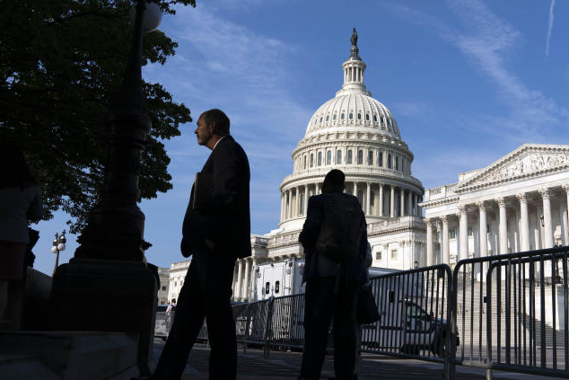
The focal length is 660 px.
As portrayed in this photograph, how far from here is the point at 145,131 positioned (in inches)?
308

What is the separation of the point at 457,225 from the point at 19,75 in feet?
208

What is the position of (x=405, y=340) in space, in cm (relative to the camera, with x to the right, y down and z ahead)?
(172, 213, 943)

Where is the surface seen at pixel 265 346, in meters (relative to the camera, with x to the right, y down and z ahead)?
(-0.45, 3.72, 15.99)

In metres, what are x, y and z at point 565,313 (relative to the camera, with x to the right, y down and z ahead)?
(2.60, 1.14, 6.03)

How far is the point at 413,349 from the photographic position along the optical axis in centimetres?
942

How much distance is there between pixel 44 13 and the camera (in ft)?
47.1

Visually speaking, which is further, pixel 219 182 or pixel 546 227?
pixel 546 227

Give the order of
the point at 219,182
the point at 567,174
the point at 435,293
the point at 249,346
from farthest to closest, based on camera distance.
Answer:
the point at 567,174, the point at 249,346, the point at 435,293, the point at 219,182

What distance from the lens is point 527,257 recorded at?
6762 millimetres

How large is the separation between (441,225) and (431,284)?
68.6 m

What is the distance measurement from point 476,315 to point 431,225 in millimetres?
69363

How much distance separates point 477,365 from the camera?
7050 mm

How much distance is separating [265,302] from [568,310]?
12.4 metres

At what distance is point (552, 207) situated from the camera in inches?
2533

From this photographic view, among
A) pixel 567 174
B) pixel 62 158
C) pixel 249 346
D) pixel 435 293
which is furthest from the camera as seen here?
pixel 567 174

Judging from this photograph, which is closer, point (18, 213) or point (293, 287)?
point (18, 213)

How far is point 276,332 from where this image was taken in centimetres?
1658

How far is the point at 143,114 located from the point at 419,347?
4.94 m

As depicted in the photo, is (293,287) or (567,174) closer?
(293,287)

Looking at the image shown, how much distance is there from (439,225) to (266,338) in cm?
6268

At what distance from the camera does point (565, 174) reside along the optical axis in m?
60.4

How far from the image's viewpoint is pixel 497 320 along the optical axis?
23.2 ft
